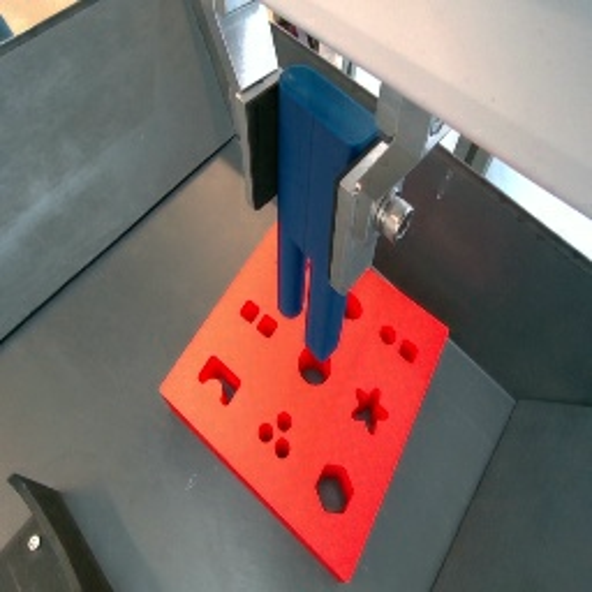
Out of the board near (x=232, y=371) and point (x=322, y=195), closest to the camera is point (x=322, y=195).
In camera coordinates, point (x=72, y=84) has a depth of 46.7 cm.
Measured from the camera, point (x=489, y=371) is 43.9 cm away.
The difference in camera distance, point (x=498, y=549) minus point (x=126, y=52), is -16.1 cm.
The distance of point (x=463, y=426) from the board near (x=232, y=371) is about 27.1 cm.
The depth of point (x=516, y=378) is 41.8 cm.
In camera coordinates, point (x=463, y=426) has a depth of 41.7 cm.
